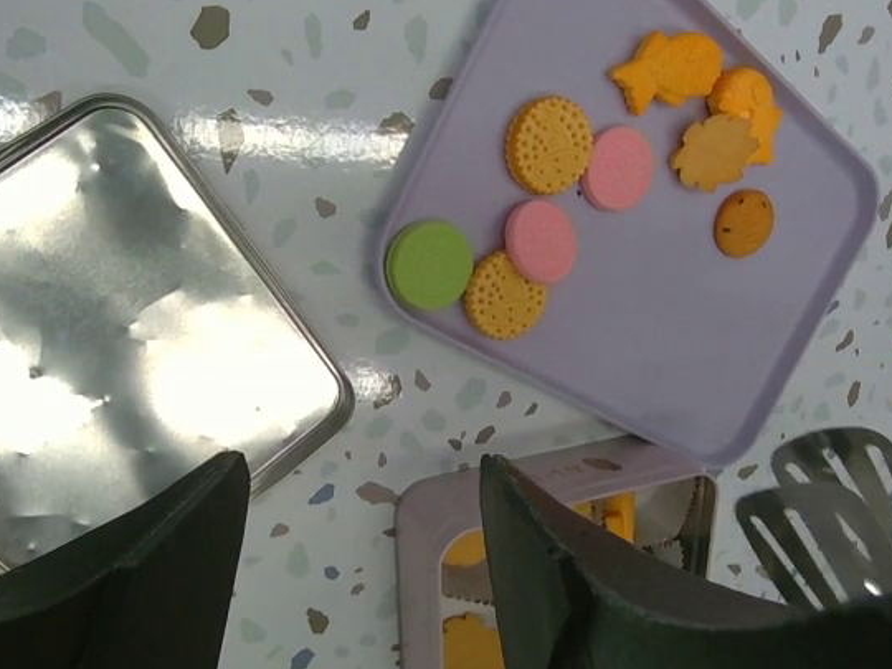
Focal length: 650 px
Operator: If the orange fish-shaped cookie seen at x=674, y=68 were slid to the pink cookie seen at x=539, y=230, which way would it move in the image, down or up?
Options: down | up
Robot: down
Operator: Which lateral direction increases the gripper's distance from the pink cookie seen at x=539, y=230?
Options: right | left
Robot: left
Operator: Locate the pink cookie seen at x=539, y=230 first; is the orange fish-shaped cookie seen at x=674, y=68 on its left or right side in the image?
Options: right | left
Robot: right
Operator: Getting the tray seen at x=674, y=337 to the pink cookie seen at x=539, y=230 means moving it which way on screen, right or left?
Options: left | right
Robot: left
